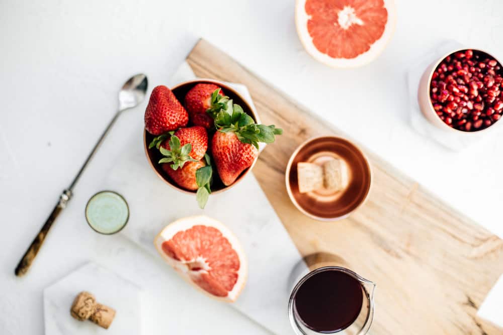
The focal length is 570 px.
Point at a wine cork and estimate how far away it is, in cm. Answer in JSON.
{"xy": [91, 310], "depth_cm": 62.0}
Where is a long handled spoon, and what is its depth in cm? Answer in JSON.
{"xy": [126, 102], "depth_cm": 65.1}
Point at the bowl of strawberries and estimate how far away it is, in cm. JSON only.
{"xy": [202, 136], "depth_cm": 53.8}
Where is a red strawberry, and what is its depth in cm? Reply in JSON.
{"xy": [231, 155], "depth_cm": 53.4}
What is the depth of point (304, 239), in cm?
63.0
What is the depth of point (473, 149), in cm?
65.7
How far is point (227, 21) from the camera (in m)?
0.662
